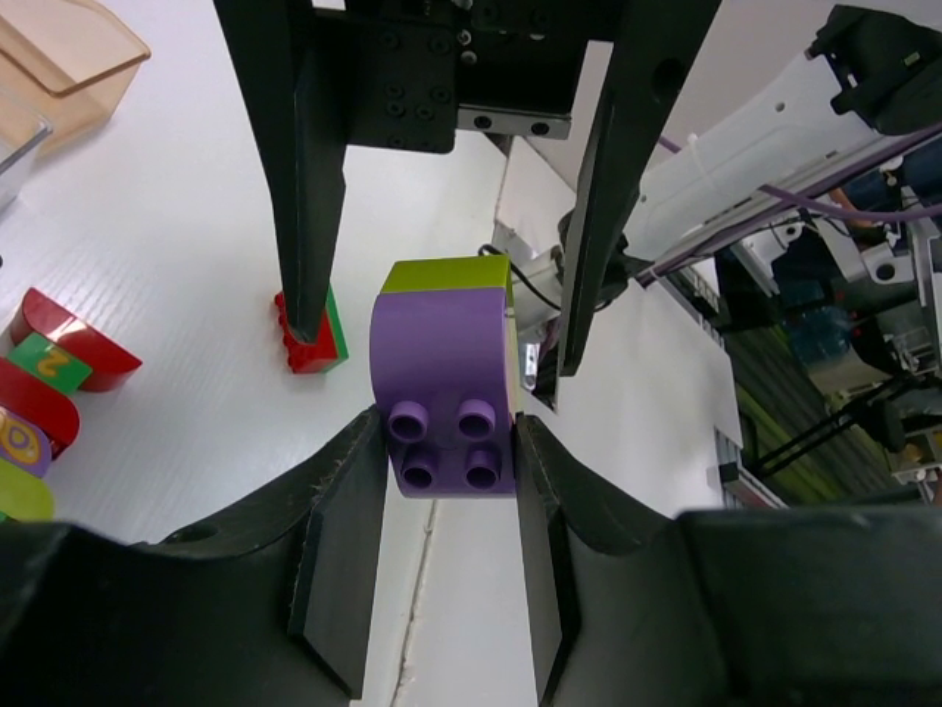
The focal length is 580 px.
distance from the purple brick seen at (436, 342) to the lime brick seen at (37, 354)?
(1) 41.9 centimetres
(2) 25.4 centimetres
2
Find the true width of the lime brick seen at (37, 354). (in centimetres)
1.8 centimetres
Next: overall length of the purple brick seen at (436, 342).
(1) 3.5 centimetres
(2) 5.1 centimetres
2
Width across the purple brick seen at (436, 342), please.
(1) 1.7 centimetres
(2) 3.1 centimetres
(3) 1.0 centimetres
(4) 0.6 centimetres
2
